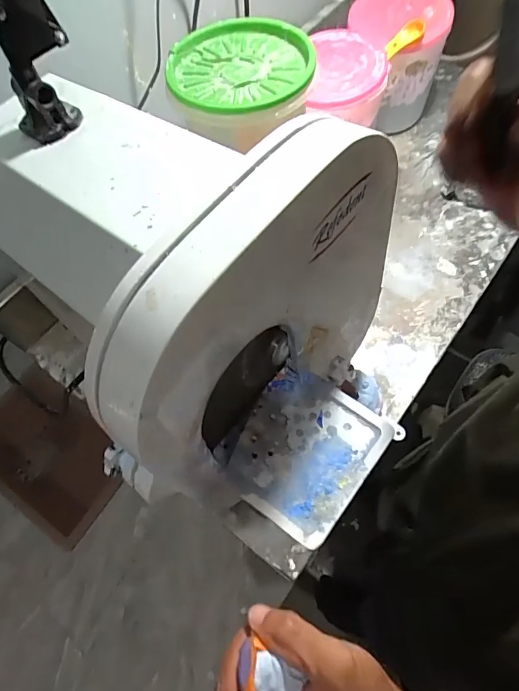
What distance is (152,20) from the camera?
528 mm

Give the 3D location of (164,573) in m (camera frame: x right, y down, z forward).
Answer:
(-0.295, 0.710, 1.332)

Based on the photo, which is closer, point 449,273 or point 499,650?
point 499,650

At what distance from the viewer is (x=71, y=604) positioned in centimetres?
122.7

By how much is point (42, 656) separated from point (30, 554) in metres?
0.265

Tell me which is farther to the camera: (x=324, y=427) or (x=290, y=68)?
(x=290, y=68)

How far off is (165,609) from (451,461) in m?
1.198

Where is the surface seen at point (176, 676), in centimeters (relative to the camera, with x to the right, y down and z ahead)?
(-22.3, 89.3, 115.6)

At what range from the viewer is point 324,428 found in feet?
1.256

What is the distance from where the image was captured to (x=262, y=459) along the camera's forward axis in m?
0.378

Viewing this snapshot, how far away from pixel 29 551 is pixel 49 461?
0.321m

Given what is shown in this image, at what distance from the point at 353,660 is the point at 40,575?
4.298ft

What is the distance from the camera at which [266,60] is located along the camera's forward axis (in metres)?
0.484

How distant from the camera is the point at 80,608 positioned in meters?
1.232

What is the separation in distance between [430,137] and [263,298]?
0.653 meters

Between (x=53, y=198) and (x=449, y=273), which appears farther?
(x=449, y=273)

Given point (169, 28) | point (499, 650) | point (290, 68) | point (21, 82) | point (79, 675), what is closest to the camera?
point (499, 650)

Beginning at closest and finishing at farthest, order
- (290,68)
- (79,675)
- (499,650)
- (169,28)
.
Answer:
(499,650) < (290,68) < (169,28) < (79,675)

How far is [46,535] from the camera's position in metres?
1.336

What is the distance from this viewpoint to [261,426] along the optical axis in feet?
1.288

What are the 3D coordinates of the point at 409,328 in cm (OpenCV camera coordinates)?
(21.3, -2.3, 60.7)

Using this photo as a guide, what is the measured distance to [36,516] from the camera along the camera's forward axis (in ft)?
4.620

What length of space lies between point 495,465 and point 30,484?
153.8 cm
